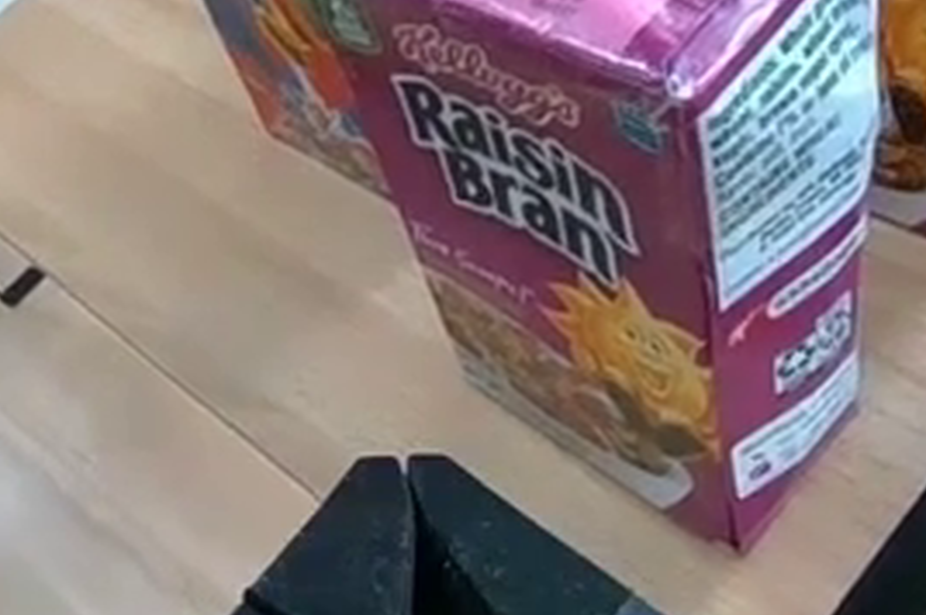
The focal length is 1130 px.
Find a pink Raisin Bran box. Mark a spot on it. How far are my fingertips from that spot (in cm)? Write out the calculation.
Where the fingertips would meet: pixel (417, 500), depth ≈ 10.9 cm
Pink Raisin Bran box: pixel (606, 36), depth ≈ 13.6 cm
Forward = object depth - fingertip depth = 13.6 - 10.9 = 2.7 cm
Right of the fingertips ≈ 2.6 cm
Down from the fingertips ≈ -5.2 cm
Total distance = sqrt(forward^2 + right^2 + down^2) = sqrt(2.7^2 + 2.6^2 + (-5.2)^2) = 6.4 cm
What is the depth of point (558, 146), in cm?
15.9
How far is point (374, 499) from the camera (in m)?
0.093
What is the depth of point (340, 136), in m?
0.293
